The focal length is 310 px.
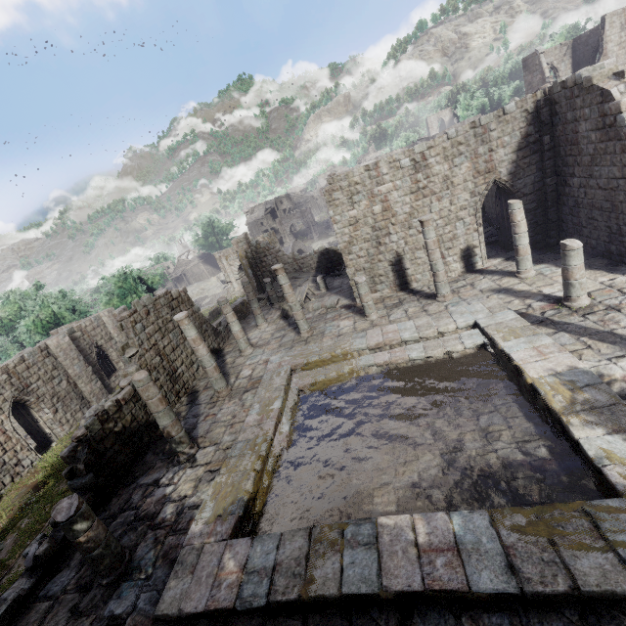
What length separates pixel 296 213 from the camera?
214 ft

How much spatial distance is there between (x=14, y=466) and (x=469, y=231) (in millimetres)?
28121

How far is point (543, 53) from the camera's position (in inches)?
1192

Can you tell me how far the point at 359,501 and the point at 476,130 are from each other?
16.0 m

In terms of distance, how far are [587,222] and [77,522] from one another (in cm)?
1969

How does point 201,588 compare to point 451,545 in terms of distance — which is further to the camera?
point 201,588

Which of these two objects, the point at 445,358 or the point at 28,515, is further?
the point at 28,515

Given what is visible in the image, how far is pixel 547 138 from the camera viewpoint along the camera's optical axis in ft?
45.3

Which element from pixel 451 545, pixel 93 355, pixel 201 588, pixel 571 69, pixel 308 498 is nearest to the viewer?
pixel 451 545

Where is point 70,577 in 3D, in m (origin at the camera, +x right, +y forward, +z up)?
(-6.18, 7.99, -6.75)

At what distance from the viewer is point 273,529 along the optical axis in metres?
7.44

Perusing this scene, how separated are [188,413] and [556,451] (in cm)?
1257

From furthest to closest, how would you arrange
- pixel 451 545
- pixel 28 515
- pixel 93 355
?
pixel 93 355, pixel 28 515, pixel 451 545

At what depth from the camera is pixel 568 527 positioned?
16.1 ft

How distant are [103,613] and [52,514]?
2.42 meters

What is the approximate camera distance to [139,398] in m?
12.6

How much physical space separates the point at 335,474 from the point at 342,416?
2221 millimetres

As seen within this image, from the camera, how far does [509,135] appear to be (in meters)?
14.3

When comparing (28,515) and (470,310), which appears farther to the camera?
(28,515)

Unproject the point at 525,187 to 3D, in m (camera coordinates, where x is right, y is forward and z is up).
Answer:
(10.16, 14.95, 6.00)

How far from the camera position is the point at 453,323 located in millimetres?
11773

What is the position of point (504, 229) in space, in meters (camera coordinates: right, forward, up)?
(10.26, 16.80, 4.49)

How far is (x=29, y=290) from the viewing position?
40812 millimetres
